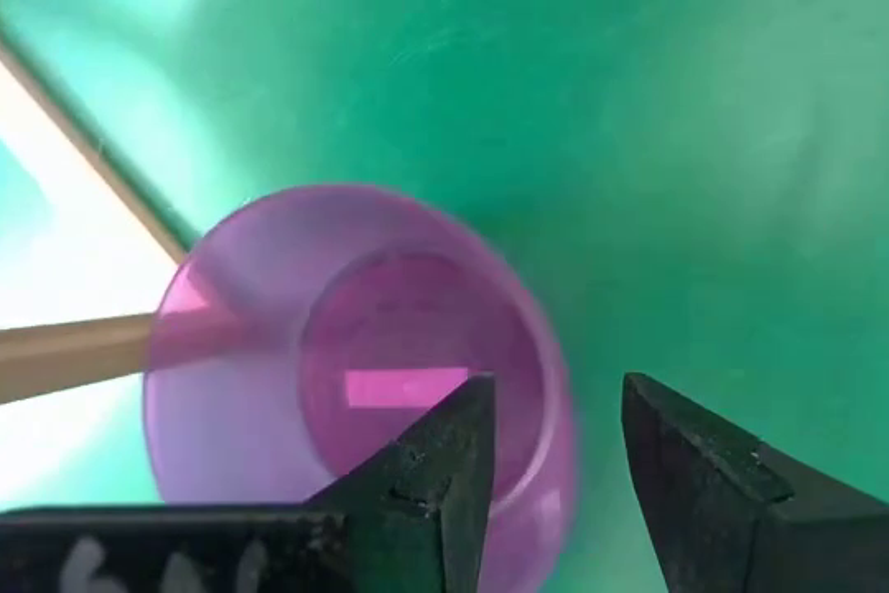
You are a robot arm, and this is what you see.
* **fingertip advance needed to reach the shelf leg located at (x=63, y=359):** 0.032 meters
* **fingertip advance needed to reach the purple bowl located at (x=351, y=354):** 0.061 meters
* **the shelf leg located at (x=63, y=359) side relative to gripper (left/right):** left
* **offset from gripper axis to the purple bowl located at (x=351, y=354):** left 0.063 meters; down 0.020 meters
